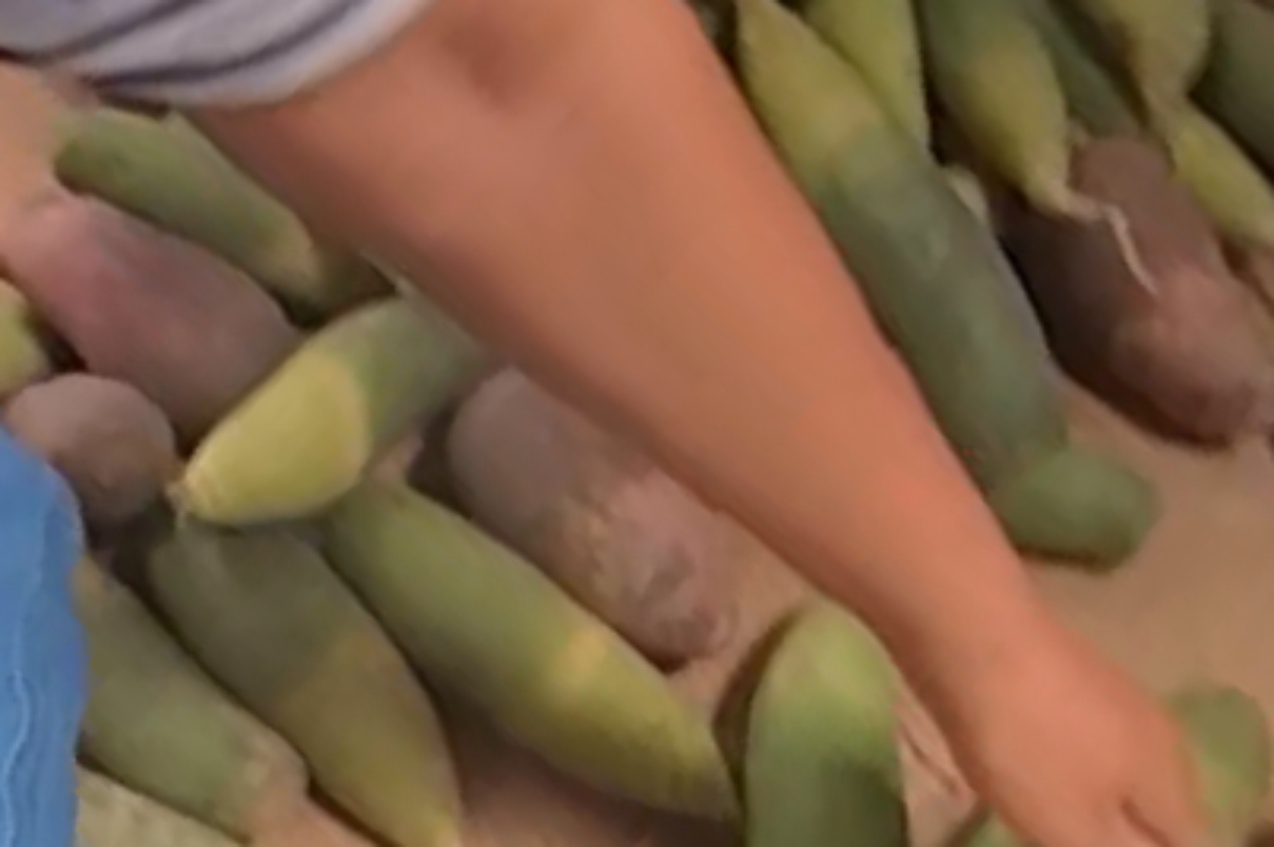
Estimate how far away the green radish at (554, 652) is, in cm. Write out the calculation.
Edge pixels: (339, 508), (723, 823)
Actual size ~ 19.5 cm
Size in the image = sqrt((723 - 339)**2 + (823 - 508)**2) = 497 px
Focal length ~ 1920 px
Depth = focal length * actual size / size in the image = 1920 * 19.5 / 497 = 75.3 cm
